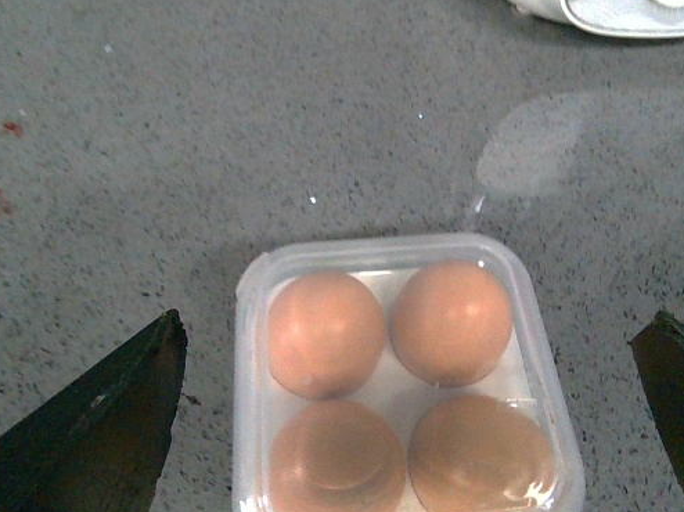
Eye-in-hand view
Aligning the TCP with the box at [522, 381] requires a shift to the right.
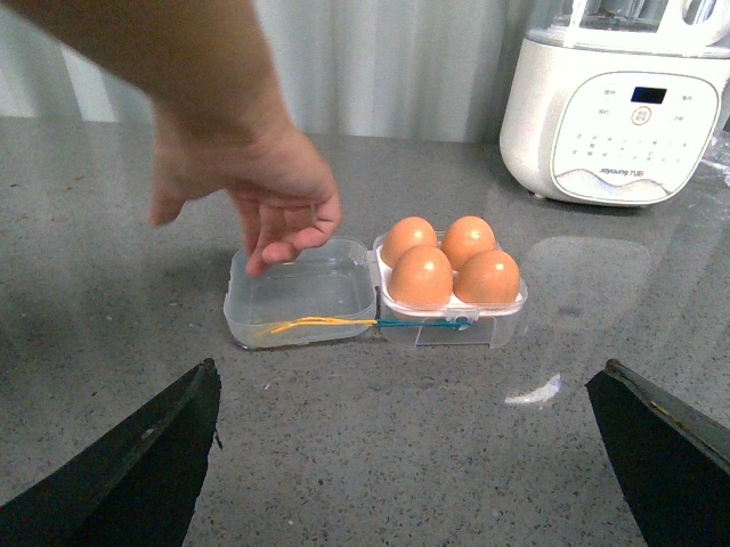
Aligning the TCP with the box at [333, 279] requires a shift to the left.
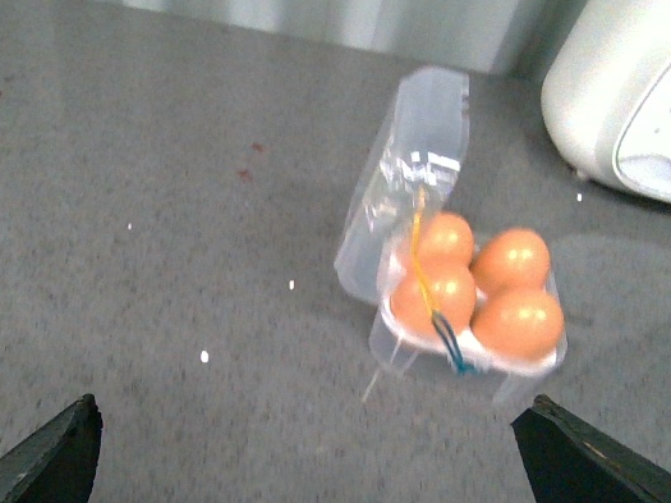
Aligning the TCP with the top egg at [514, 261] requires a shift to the right.
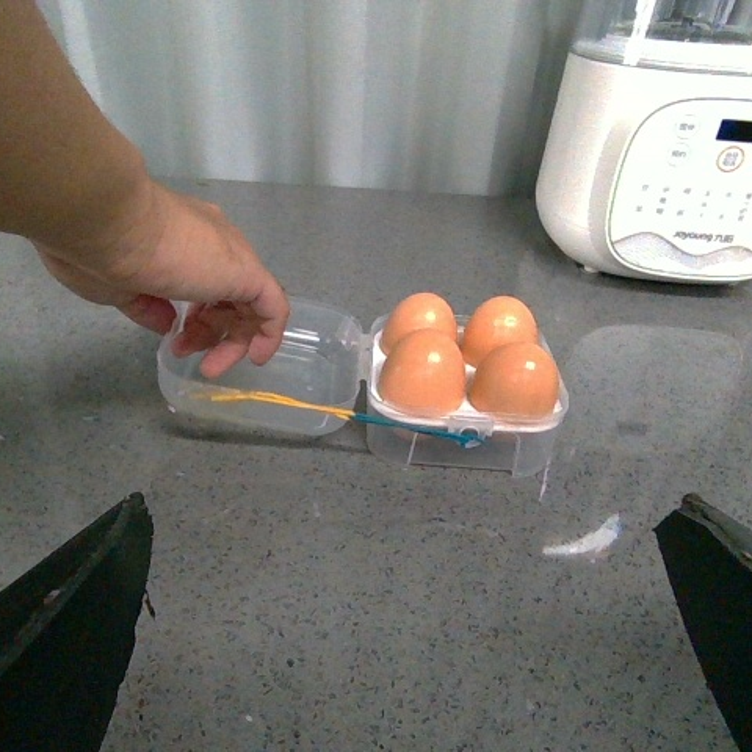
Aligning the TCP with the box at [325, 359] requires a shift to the left.
